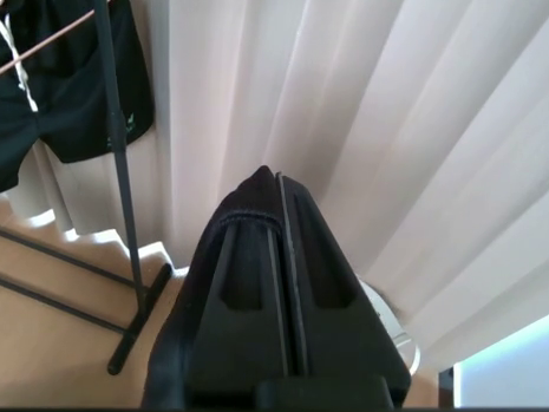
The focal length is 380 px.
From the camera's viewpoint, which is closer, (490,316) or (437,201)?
(437,201)

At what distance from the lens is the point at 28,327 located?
1.173 m

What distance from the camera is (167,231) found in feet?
4.080

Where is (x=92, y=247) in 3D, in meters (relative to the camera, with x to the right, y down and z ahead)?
(-0.681, 0.155, 1.397)

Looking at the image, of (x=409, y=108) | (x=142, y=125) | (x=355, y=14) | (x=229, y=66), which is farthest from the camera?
(x=142, y=125)

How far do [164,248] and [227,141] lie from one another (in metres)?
0.606

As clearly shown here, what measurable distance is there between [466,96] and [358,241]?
0.485 metres

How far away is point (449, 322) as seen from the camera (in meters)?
1.130

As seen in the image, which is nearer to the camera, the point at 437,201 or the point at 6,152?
the point at 6,152

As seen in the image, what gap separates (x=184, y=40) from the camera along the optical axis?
740 mm

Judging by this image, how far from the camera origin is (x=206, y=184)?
108.8 cm

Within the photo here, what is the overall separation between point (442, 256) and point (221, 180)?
59.5cm

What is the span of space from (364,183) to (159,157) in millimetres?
532

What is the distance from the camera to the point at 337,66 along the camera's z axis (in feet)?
2.306

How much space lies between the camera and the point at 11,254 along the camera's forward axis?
1.310m

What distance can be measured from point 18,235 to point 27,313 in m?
0.324

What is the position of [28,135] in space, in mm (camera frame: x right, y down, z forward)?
(-487, -141, 727)

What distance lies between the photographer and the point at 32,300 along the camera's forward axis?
1.228 m

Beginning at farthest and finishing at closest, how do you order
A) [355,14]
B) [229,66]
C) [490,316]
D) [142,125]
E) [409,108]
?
[490,316] > [142,125] > [229,66] > [409,108] > [355,14]

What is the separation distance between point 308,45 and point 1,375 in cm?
123.5

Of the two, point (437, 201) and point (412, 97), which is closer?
point (412, 97)

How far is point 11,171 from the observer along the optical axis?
779 mm

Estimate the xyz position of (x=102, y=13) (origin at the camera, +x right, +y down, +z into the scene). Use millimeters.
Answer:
(-243, -272, 523)
